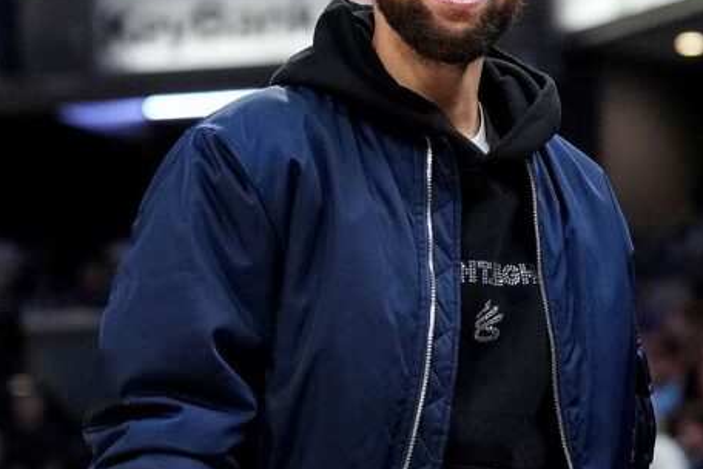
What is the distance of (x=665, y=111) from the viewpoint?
33229 millimetres

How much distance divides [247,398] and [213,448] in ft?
0.41

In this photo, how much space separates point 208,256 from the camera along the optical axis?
4.28 meters

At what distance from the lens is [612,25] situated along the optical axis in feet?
96.6

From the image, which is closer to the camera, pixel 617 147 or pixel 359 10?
pixel 359 10

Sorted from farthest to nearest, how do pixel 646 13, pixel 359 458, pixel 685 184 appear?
pixel 685 184 > pixel 646 13 > pixel 359 458

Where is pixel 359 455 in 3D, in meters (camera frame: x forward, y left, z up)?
(4.23, -0.01, -0.24)

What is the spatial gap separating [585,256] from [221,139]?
0.56m

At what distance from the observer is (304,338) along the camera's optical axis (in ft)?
14.1

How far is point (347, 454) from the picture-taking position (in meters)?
4.23

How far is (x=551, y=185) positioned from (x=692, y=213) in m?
27.6

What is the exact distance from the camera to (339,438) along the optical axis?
167 inches

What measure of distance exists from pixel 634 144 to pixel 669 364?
1005 cm

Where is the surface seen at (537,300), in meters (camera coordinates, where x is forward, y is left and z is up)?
(4.58, -0.22, -0.08)

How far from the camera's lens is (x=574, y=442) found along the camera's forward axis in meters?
4.50

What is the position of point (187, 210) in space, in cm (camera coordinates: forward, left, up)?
(432, 18, 3)

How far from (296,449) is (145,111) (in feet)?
101

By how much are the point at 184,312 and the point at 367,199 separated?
325 mm

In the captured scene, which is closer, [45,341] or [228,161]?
[228,161]

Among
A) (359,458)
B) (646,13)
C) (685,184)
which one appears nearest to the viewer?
(359,458)

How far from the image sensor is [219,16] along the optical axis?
31.3m

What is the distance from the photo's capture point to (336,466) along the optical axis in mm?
4228
